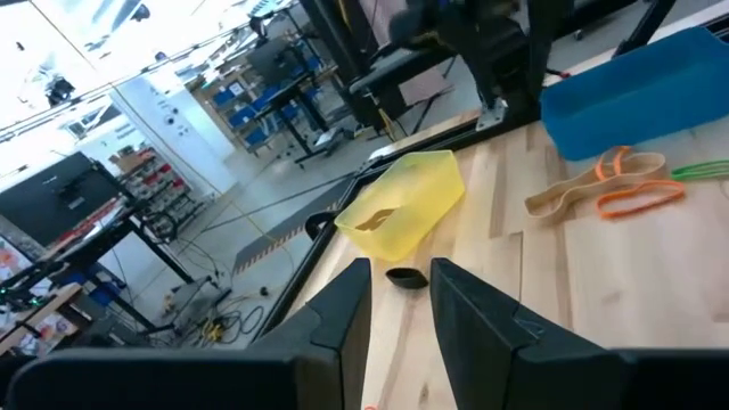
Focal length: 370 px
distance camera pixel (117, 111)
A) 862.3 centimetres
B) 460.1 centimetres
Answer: B
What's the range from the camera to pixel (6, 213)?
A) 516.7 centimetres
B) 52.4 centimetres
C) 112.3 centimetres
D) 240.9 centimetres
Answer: D
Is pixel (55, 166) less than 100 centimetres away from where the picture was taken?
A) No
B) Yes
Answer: A
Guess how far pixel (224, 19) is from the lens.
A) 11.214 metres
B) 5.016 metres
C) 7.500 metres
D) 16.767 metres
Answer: B
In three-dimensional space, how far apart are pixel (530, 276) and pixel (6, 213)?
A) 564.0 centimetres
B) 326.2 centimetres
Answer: B
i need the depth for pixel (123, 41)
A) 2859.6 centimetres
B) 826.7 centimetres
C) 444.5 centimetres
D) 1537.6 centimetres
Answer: C
